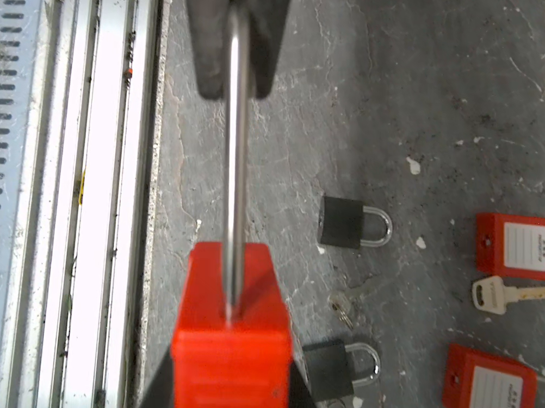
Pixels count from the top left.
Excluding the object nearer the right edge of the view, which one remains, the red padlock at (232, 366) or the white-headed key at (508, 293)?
the red padlock

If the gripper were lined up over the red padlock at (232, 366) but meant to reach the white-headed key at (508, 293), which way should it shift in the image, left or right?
right

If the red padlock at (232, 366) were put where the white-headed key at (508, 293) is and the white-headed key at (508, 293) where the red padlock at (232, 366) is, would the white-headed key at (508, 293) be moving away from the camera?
no

